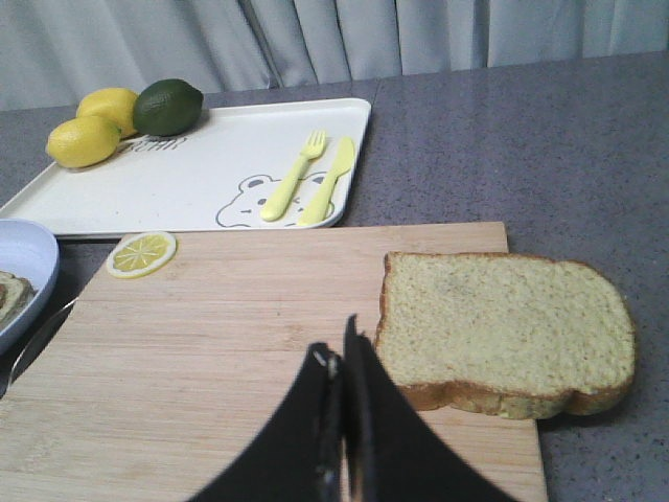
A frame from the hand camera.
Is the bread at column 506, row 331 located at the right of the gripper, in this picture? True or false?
True.
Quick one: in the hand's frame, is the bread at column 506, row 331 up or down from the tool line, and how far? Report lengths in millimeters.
79 millimeters down.
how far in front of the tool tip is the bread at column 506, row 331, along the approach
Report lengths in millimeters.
153 millimeters.
